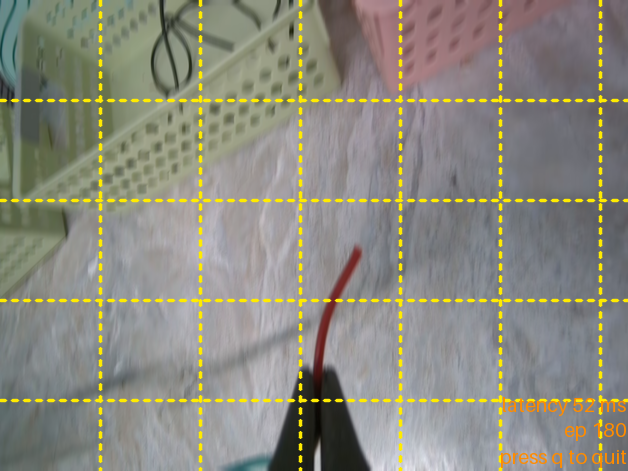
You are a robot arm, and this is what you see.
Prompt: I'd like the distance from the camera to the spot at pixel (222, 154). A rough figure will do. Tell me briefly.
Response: 25cm, roughly.

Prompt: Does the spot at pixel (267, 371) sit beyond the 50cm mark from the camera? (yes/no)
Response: No.

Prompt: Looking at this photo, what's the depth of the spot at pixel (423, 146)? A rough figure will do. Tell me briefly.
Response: About 19cm from the camera.

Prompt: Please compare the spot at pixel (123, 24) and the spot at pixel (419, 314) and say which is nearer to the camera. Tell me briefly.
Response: the spot at pixel (419, 314)

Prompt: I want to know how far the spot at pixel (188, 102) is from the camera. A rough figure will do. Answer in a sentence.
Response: That's 18cm.

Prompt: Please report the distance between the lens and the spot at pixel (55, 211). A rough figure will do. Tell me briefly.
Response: Maybe 33cm.

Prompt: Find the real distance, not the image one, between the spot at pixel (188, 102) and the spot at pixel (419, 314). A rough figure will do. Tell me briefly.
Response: Roughly 20cm in a straight line.

